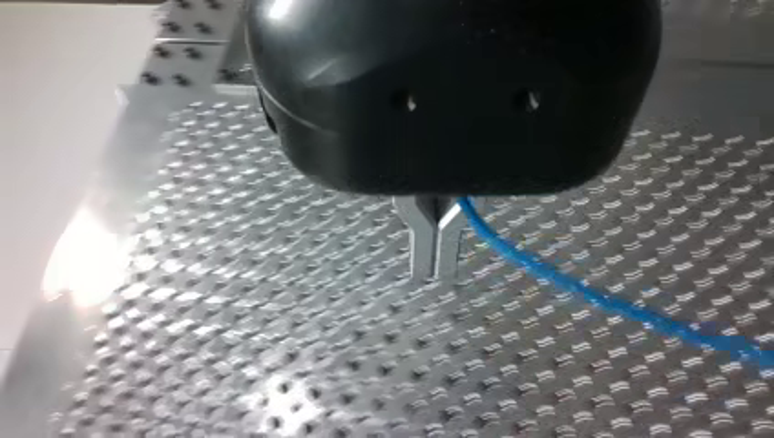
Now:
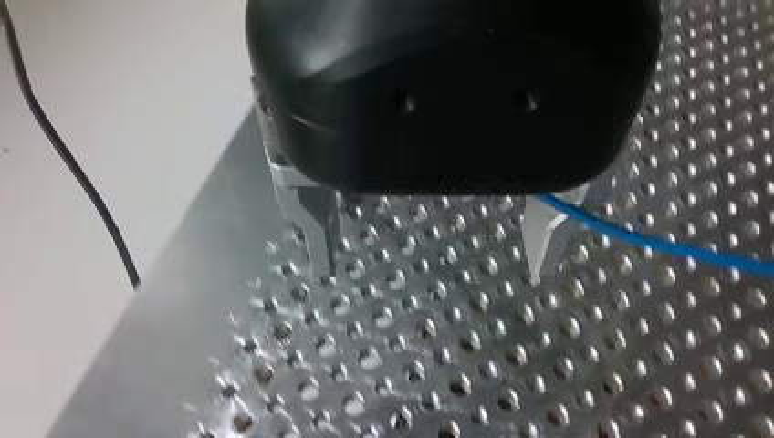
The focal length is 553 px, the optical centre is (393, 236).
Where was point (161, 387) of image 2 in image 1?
out of view
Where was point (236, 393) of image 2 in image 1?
out of view
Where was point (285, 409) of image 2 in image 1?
out of view
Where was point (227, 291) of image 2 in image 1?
out of view
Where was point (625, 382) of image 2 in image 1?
out of view
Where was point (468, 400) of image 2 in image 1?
out of view
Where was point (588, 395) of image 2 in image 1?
out of view
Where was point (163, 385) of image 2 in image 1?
out of view
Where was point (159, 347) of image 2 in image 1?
out of view
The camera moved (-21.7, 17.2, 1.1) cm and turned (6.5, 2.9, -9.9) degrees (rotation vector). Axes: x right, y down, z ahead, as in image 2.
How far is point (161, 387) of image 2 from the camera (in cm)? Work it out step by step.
Same point in image 1: out of view, so can't triangulate
Depth by eye ~ 23.3 cm
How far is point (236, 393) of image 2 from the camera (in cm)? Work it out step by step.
Same point in image 1: out of view, so can't triangulate
Depth by eye ~ 23.2 cm
